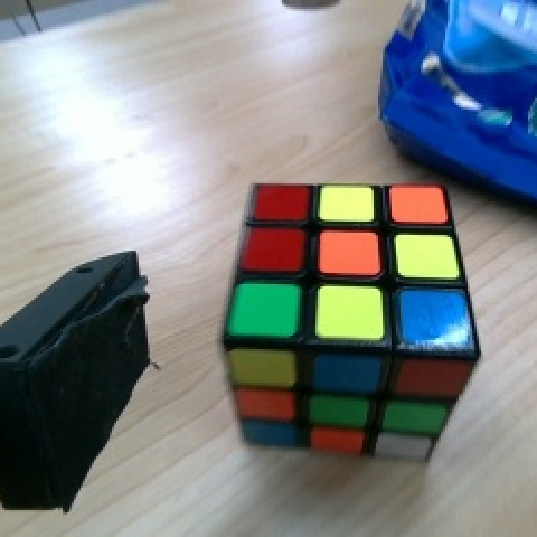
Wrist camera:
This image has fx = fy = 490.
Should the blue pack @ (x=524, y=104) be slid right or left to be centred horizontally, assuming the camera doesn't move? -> left
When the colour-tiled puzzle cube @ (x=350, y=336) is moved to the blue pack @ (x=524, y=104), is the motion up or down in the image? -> up
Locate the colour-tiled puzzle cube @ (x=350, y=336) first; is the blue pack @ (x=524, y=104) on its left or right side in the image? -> right
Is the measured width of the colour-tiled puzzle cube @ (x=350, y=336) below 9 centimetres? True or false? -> true
